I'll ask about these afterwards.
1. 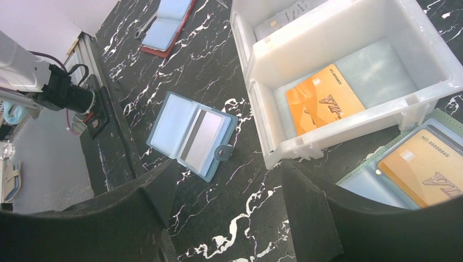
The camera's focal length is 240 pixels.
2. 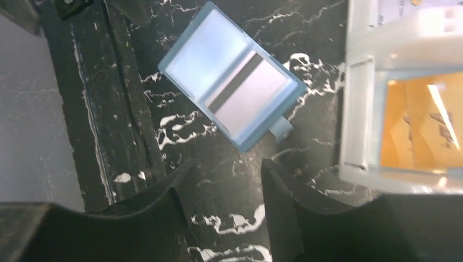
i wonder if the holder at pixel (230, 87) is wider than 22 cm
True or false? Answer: False
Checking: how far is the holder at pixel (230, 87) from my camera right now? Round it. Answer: 28 cm
